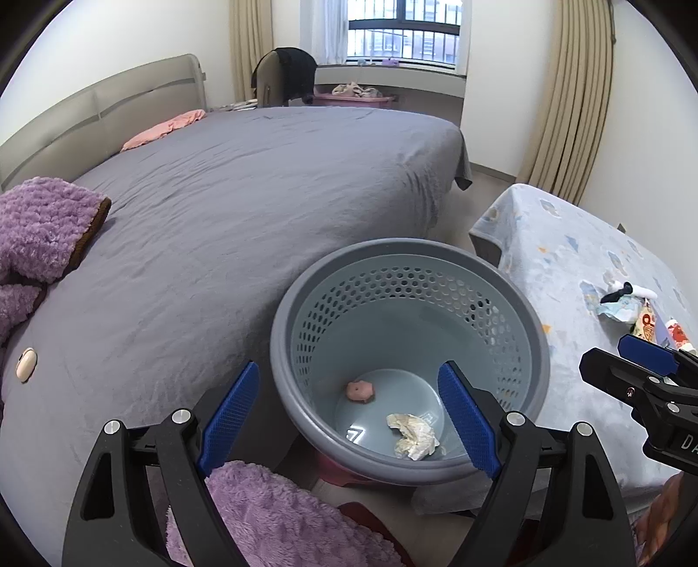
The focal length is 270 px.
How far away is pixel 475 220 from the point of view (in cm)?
128.0

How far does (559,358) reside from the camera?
21.6 cm

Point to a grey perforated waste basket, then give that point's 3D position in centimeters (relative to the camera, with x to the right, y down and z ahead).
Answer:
[537, 349], at (17.9, 5.5, 20.7)

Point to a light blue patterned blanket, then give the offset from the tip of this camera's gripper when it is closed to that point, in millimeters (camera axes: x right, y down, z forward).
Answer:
[554, 244], offset (361, -118, 235)

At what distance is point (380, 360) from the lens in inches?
17.76

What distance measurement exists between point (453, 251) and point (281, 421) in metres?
0.309

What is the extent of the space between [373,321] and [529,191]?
526mm

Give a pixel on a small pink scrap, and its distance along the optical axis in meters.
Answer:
[360, 391], 0.424 meters

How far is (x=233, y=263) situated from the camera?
27.7cm

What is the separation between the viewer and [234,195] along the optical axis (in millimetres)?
385

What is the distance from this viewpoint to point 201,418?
69 mm

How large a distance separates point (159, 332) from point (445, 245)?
1.083 ft

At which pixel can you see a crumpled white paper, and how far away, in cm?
[412,436], 36.1 cm

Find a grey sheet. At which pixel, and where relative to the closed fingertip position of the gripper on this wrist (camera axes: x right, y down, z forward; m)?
(240,210), offset (-0.157, -0.153, 0.220)

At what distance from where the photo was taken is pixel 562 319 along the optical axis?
0.253 meters

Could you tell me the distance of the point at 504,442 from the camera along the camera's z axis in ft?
0.201

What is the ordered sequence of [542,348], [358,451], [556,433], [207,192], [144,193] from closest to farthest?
[556,433], [358,451], [542,348], [207,192], [144,193]

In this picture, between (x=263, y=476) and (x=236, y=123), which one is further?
(x=236, y=123)

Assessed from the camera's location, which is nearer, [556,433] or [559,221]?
[556,433]

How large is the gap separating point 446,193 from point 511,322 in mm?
819

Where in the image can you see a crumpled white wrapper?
(617, 308)

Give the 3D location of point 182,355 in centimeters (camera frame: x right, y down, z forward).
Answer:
(-15.0, 5.7, 20.2)

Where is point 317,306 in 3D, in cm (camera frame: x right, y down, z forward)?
(-3.6, 1.6, 29.9)
